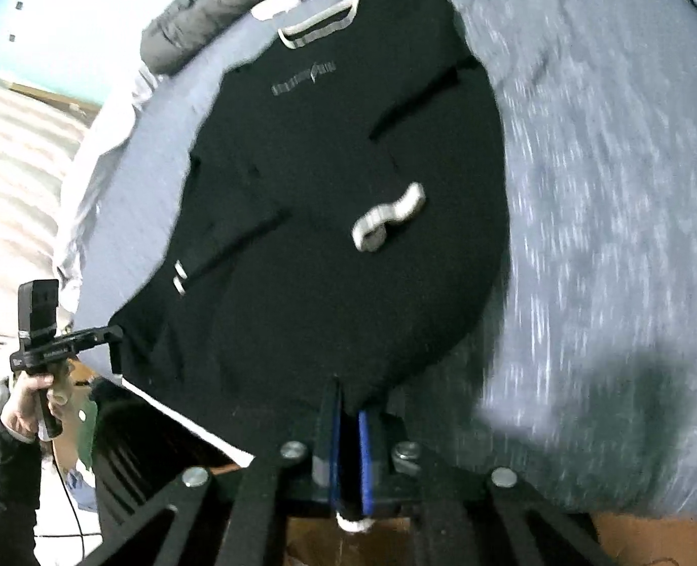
- Judging from the image, how far is pixel (480,380) from pixel (230,224)? Give it in inches.
- 10.9 inches
- How far from pixel (350,230) is pixel (134,95)? Give it in inches.
- 57.8 inches
- Pixel (256,273) is how far from pixel (325,149)? Give it in inches.
- 5.0 inches
- What's the depth of pixel (545,95) in this frame? Give it in inches.
- 7.2 inches
